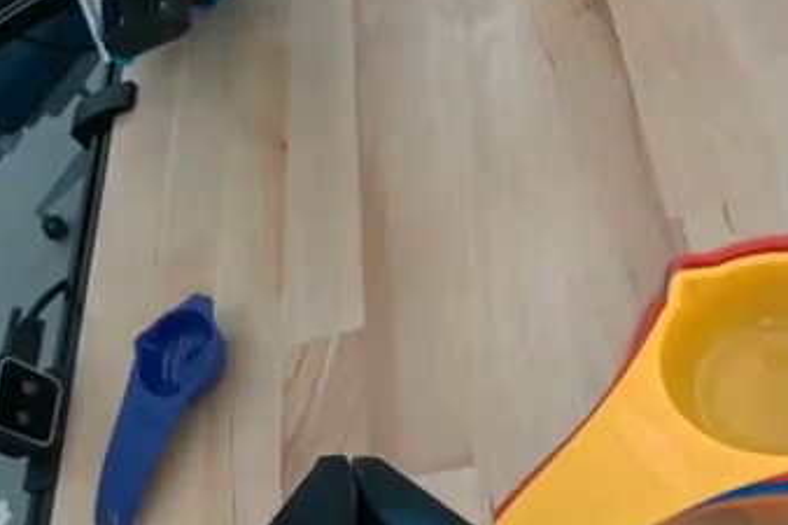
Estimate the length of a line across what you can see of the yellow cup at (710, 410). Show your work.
Physical span ~ 5.7 cm
Endpoints: (665, 309), (743, 484)
Apparent span = sqrt((743 - 665)**2 + (484 - 309)**2) = 192 px
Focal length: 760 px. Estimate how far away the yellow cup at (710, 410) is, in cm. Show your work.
Depth = focal length * physical span / apparent span = 760 * 5.7 / 192 = 22.6 cm
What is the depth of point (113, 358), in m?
0.454
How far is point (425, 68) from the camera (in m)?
0.421
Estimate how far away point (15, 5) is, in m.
0.703
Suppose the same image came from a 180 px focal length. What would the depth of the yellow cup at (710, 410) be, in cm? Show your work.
Depth = focal length * physical span / apparent span = 180 * 5.7 / 192 = 5.3 cm
